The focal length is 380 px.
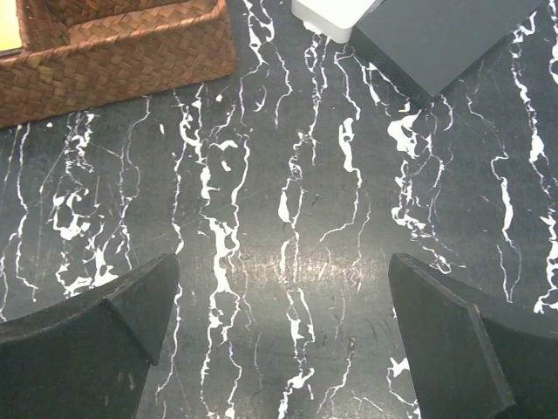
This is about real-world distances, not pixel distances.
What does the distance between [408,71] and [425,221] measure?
13.5cm

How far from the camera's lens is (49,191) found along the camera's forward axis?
33.2 cm

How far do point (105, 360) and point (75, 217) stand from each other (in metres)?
0.270

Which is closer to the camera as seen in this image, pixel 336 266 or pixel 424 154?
pixel 336 266

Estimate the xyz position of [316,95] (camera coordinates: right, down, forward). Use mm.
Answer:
(35, -107, 357)

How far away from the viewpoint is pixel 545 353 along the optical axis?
0.059 meters

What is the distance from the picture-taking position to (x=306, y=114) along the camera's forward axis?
352 mm

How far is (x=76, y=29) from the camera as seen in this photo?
371mm

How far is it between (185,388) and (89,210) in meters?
0.168

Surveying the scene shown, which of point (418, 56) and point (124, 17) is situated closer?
point (418, 56)

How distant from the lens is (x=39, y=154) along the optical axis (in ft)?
1.116

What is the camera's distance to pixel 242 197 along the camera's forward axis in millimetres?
331

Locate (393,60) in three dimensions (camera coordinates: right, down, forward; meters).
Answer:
(0.104, -0.134, 0.338)

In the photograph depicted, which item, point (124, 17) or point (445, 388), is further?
point (124, 17)

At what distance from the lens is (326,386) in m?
0.294

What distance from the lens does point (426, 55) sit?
0.339 meters

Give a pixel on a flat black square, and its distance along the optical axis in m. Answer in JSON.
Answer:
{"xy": [440, 39], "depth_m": 0.343}

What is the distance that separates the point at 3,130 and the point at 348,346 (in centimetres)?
35.8
